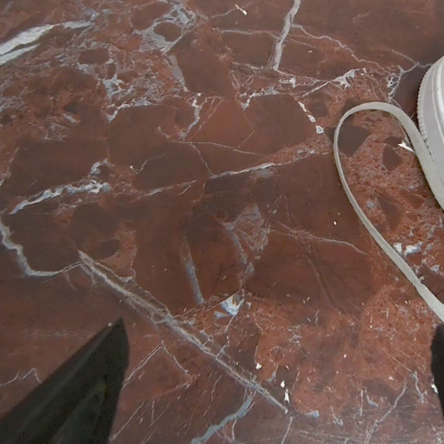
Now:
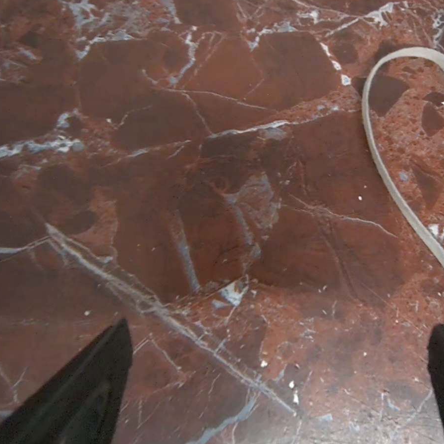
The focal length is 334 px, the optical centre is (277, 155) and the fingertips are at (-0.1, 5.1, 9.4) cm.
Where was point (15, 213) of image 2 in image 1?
[54, 243]
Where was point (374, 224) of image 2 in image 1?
[348, 244]
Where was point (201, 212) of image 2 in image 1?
[205, 238]
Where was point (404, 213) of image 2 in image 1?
[372, 234]
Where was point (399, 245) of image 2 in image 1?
[369, 261]
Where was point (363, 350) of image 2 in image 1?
[343, 352]
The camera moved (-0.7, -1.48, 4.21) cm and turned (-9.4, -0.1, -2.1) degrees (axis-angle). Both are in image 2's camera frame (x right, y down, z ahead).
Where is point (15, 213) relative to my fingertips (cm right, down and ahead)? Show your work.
Same point in image 1: (54, 243)
Lens distortion: small
Corrected for the turn = (54, 243) rotated by (9.4, 0.1, 2.1) degrees = (59, 178)
Parallax in x = 59 - 15 = 44 px
Pixels from centre = 59 - 277 = -218 px
Depth = (focal length * move right - pixels from centre * move ahead) / parallax = (334 * (-0.7) - (-218) * 4.21) / 44 = (-233.8 - (-917.78)) / 44 = 683.98 / 44 = 15.5 cm
Right of the camera = (x - centre x) * depth / focal length = (15 - 277) * 15.5 / 334 = -12.2 cm
Down from the camera = (y - centre y) * depth / focal length = (213 - 155) * 15.5 / 334 = 2.7 cm
Offset = (right, down, depth) - fingertips = (-12.2, 2.7, 15.5) - (-0.1, 5.1, 9.4) = (-12.1, -2.4, 6.1) cm
Would closing now pinch that exact spot? no
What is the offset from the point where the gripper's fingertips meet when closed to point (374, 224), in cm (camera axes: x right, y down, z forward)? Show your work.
Same point in image 1: (348, 244)
Lens distortion: small, but non-square pixels can throw off triangulation
Depth by eye: about 17.4 cm
Right of the camera: about 5.1 cm
Down from the camera: about 3.4 cm
Offset = (right, down, depth) - fingertips = (5.1, 3.4, 17.4) - (-0.1, 5.1, 9.4) = (5.2, -1.7, 8.0) cm
Would closing now pinch that exact spot? no
